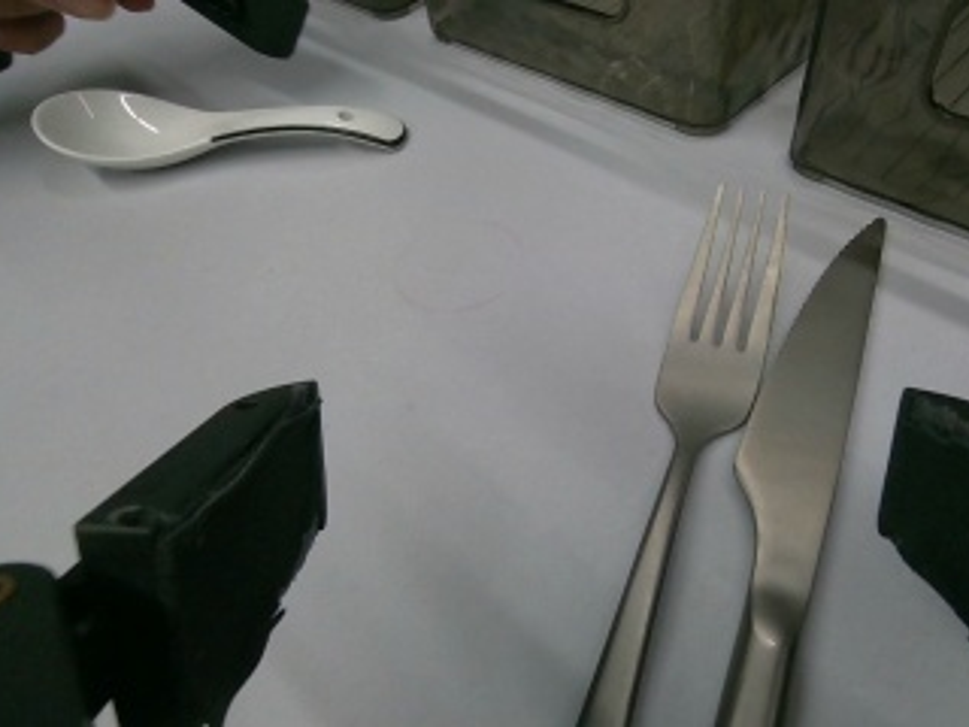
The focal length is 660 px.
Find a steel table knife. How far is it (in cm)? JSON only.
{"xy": [797, 431], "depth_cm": 14.6}
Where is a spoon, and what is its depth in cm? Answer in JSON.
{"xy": [119, 128], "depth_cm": 24.6}
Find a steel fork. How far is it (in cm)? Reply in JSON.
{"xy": [716, 349], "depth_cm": 16.3}
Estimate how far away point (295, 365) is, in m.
0.180
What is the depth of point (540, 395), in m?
0.162
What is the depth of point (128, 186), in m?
0.246
